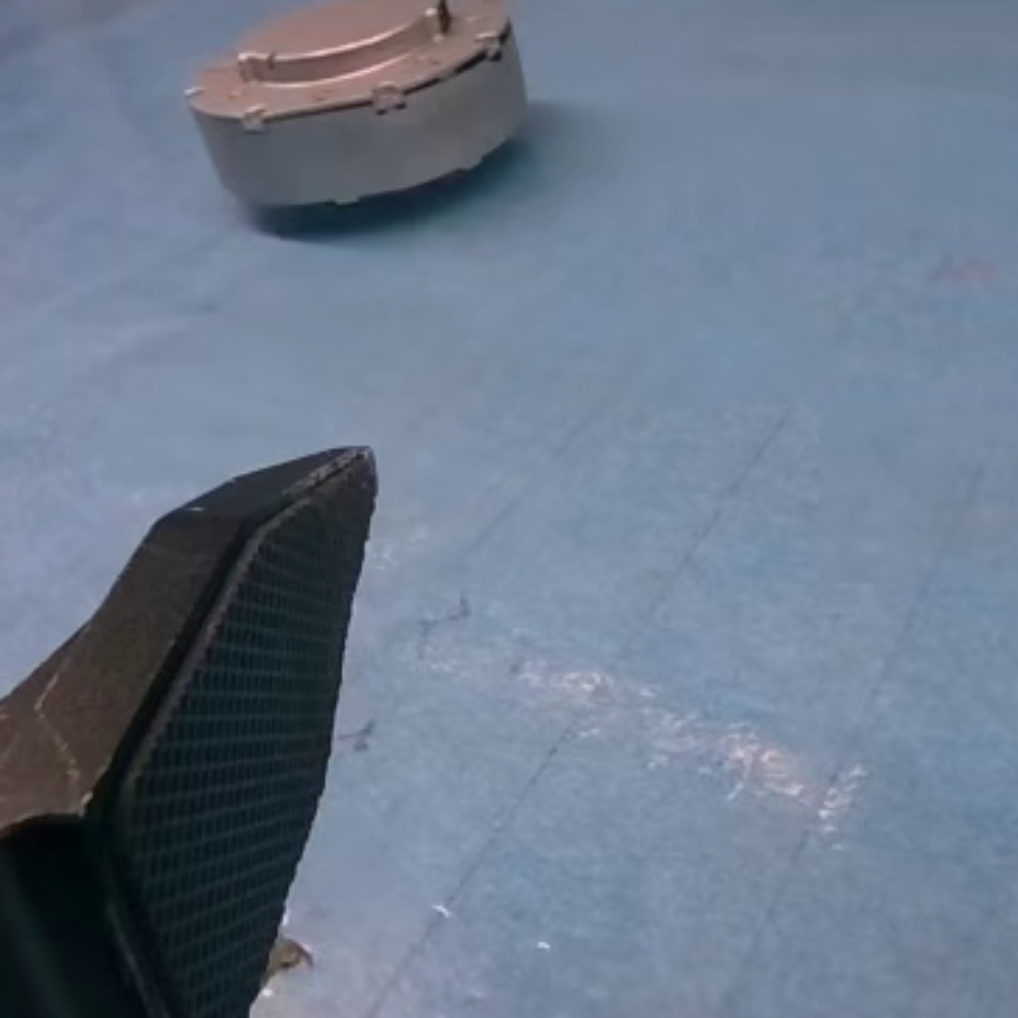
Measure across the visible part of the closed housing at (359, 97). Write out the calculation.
True size ≈ 9.6 cm
Opposite edges: (204, 134), (520, 59)
Size in the image = sqrt((520 - 204)^2 + (134 - 59)^2) = 325 px
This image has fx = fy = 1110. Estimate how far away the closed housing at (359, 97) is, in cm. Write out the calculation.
Depth = focal length * true size / size in the image = 1110 * 9.6 / 325 = 32.8 cm
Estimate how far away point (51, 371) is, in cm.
27.8
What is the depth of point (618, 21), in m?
0.440
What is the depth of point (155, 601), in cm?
7.2
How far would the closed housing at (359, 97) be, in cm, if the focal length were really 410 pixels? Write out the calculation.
Depth = focal length * true size / size in the image = 410 * 9.6 / 325 = 12.1 cm
